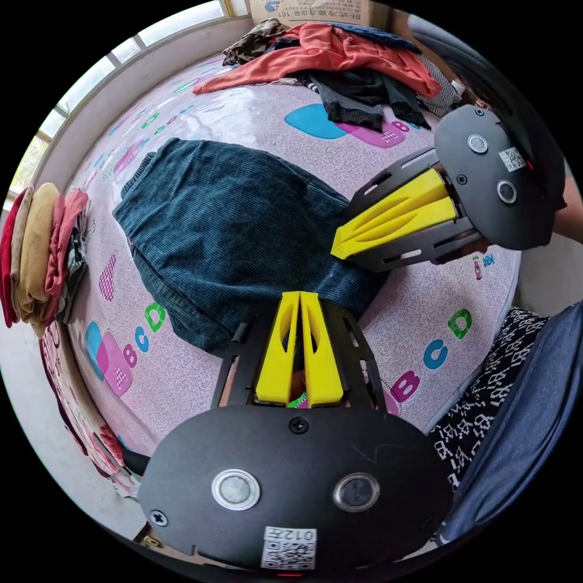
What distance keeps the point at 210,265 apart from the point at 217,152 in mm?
196

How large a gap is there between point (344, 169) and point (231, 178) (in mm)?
196

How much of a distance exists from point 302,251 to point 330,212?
0.071m

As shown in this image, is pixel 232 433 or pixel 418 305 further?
pixel 418 305

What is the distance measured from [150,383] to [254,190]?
0.413 m

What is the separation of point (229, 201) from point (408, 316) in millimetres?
314

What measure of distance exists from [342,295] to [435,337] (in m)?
0.197

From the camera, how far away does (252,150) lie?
0.206 m

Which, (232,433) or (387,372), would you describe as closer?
(232,433)

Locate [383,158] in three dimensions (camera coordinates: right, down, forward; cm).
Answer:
(18.2, -27.9, 24.9)

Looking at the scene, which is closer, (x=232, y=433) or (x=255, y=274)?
(x=232, y=433)

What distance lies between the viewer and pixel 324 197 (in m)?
0.212

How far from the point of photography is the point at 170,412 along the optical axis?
0.249 m

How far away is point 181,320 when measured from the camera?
0.676 ft

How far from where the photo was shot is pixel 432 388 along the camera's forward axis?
22.1 centimetres

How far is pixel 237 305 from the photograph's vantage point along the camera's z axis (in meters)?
0.203

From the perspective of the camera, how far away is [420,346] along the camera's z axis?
0.229 meters

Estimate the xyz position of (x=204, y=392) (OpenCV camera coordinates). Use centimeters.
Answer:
(-14.7, 15.9, 23.5)

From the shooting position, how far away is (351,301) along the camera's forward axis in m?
0.207

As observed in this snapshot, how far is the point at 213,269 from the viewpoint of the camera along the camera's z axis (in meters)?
0.200

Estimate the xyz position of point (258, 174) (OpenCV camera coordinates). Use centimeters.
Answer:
(-4.8, -16.7, 19.8)
